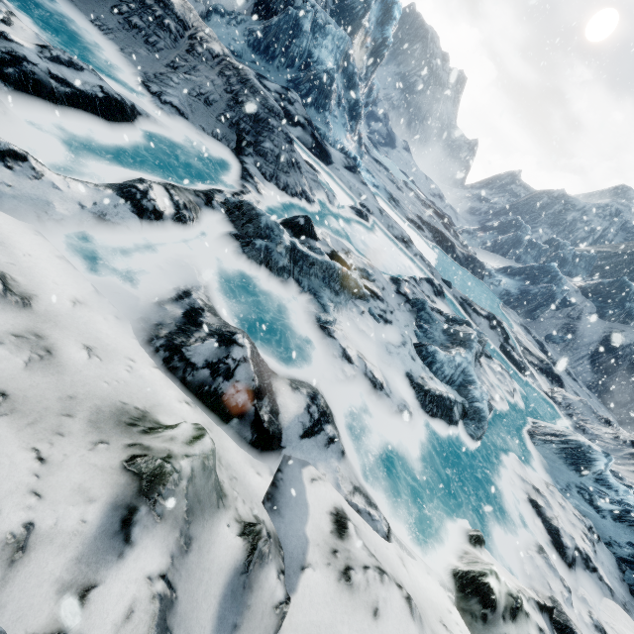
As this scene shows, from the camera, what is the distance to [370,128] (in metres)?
64.5

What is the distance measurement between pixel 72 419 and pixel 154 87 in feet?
29.3

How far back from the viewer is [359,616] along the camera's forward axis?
282cm

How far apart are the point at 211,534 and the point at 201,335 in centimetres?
217

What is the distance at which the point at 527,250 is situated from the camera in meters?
46.4

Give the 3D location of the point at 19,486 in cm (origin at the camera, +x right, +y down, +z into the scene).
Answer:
(-157, 90, 168)

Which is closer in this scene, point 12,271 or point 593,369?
point 12,271

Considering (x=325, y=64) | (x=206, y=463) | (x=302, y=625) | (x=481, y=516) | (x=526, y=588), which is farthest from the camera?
(x=325, y=64)

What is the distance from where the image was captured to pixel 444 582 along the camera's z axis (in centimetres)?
442

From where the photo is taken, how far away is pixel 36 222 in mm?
3764

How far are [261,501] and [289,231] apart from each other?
20.4 feet

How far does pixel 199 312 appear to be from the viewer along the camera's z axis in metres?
4.21

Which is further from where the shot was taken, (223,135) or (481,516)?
(223,135)

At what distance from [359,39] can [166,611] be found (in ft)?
143

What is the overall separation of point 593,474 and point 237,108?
15.8 m

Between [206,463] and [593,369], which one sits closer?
[206,463]

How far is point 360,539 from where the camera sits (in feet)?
11.4

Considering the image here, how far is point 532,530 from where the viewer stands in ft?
23.2

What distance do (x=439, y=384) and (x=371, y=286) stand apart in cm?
313

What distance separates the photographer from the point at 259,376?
12.9 ft

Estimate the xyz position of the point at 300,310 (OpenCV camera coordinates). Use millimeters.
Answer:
(-332, -131, 6434)

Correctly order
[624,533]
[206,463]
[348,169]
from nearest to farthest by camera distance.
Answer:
[206,463] → [624,533] → [348,169]

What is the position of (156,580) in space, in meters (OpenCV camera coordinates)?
(-0.90, 1.46, 1.77)
